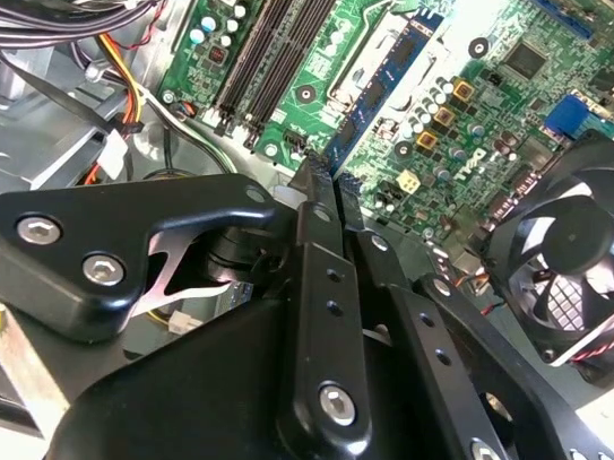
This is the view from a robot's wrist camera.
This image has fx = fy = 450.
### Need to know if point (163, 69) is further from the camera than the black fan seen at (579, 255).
Yes.

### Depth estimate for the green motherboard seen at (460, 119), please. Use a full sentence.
The photo places the green motherboard seen at (460, 119) at a depth of 11.3 inches.

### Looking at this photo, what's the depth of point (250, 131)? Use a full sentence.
The range from the camera to point (250, 131) is 11.0 inches.

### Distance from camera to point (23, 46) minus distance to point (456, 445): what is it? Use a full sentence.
From the camera, point (23, 46) is more distant than point (456, 445) by 4.6 inches.

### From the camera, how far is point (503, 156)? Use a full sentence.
The distance between the camera and point (503, 156) comes out to 11.9 inches.

